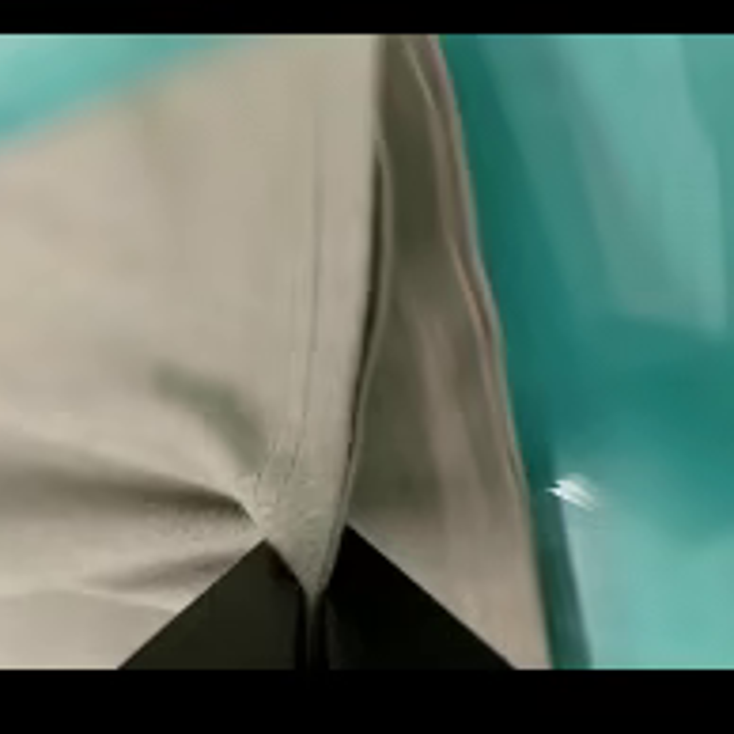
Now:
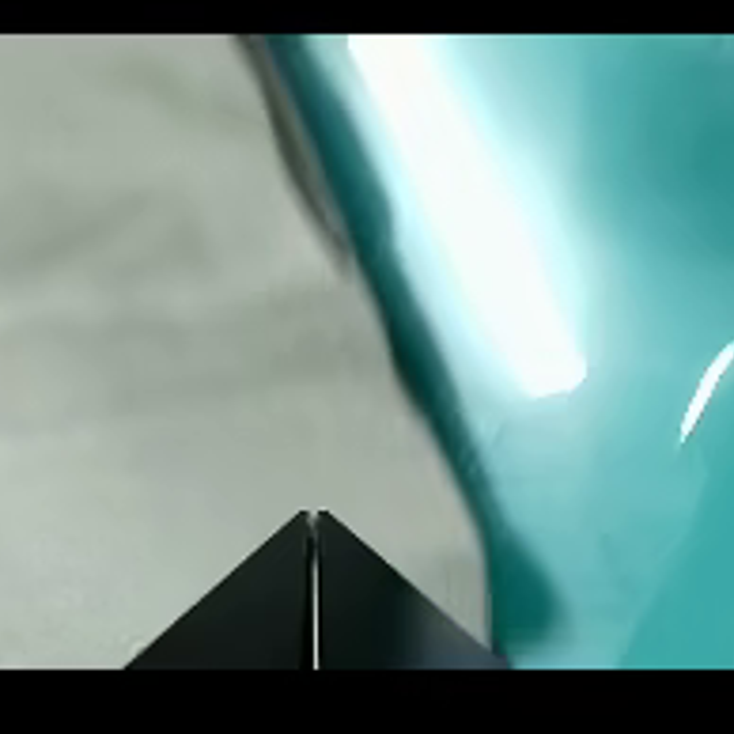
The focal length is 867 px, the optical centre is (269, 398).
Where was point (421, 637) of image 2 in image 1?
on the gripper
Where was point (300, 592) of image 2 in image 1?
on the gripper
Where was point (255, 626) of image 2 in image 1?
on the gripper
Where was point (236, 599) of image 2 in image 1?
on the gripper
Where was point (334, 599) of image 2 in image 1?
on the gripper
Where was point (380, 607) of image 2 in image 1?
on the gripper
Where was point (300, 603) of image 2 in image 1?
on the gripper
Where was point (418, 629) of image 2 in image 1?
on the gripper
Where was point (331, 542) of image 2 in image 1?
on the gripper
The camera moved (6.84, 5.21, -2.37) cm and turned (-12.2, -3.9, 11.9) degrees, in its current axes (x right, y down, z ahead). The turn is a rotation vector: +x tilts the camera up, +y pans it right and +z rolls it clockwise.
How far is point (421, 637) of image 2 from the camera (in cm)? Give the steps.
Same point in image 1: it moves with the camera, so can't triangulate
Estimated depth ≈ 11.1 cm
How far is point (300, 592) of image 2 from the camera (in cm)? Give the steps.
Same point in image 1: it moves with the camera, so can't triangulate
Estimated depth ≈ 13.2 cm
